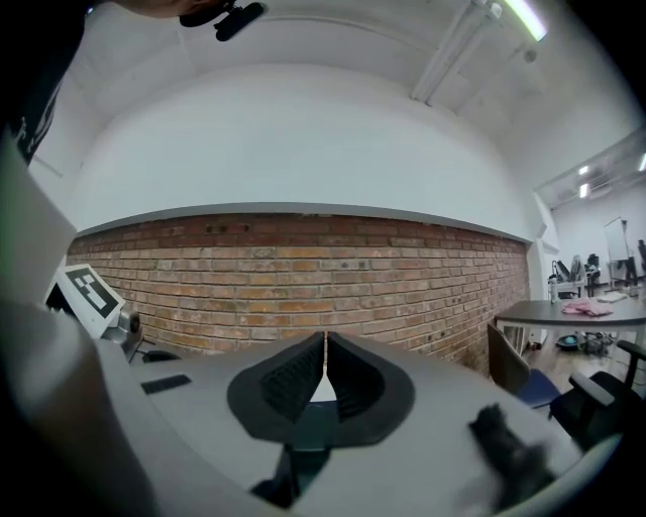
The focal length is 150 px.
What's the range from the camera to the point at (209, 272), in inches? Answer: 23.5in.
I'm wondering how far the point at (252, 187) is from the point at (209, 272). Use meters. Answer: 0.424m.
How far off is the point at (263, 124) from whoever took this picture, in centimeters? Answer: 62.0cm.
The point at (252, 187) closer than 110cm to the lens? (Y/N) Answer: Y.
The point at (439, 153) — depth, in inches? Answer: 31.3in.
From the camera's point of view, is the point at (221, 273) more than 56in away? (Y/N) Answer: N.
